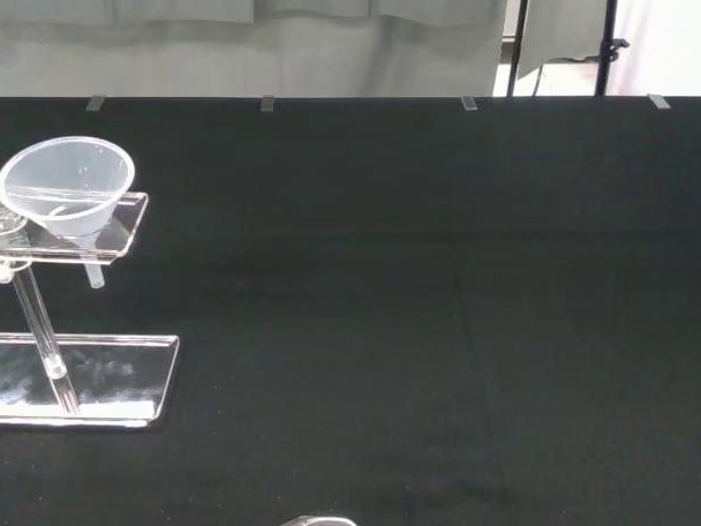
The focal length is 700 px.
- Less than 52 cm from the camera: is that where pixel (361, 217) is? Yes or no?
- no
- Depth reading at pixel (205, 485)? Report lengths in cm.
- around 54.9 cm
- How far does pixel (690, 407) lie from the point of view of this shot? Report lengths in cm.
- around 62.0 cm
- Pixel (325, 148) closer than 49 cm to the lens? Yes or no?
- no
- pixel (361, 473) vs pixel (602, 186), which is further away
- pixel (602, 186)
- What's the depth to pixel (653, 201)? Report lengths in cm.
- around 85.8 cm
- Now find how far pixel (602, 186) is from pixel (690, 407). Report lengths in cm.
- around 34.3 cm
